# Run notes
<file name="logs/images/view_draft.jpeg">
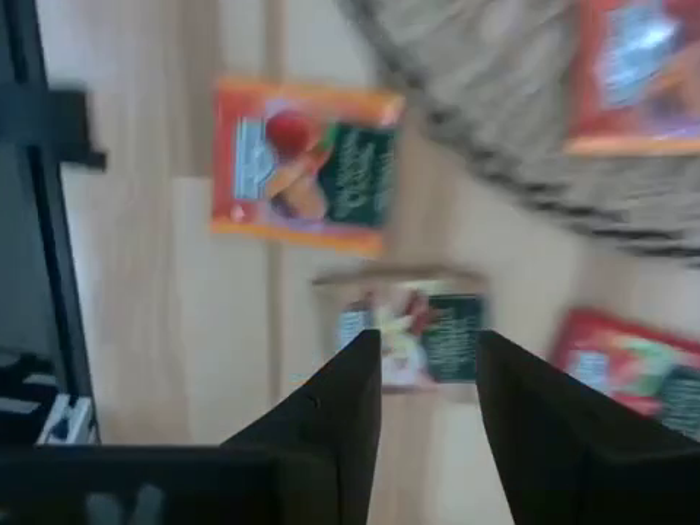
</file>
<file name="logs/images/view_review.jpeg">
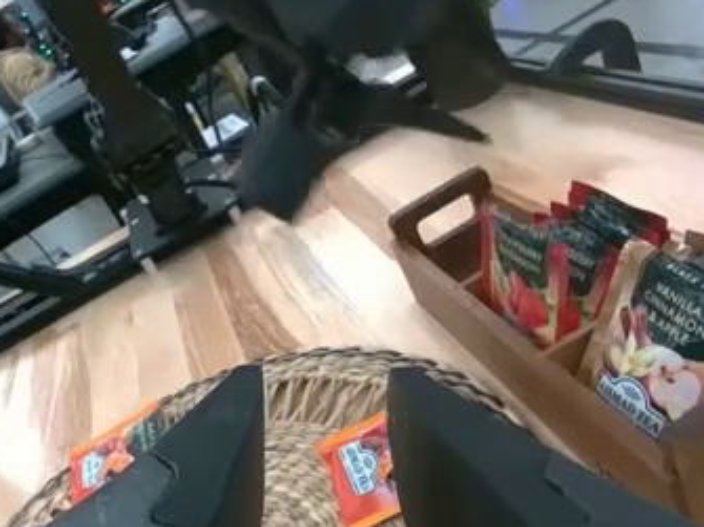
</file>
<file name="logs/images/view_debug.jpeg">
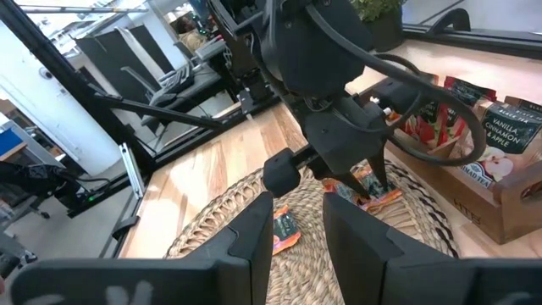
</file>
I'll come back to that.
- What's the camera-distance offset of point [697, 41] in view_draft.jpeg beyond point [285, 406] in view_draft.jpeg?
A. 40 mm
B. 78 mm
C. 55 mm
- B
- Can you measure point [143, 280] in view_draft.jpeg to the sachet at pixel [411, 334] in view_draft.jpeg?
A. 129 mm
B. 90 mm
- A
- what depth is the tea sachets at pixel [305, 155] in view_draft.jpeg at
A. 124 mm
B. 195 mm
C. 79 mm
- B
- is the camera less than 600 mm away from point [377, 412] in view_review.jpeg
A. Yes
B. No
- A
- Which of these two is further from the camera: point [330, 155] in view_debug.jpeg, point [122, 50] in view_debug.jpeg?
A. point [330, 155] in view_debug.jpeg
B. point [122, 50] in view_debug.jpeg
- B
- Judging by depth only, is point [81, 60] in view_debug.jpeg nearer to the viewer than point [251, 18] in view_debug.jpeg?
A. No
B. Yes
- A
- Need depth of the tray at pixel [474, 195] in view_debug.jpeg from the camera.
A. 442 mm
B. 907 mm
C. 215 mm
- C
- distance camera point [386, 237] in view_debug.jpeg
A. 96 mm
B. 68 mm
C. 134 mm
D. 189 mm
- B
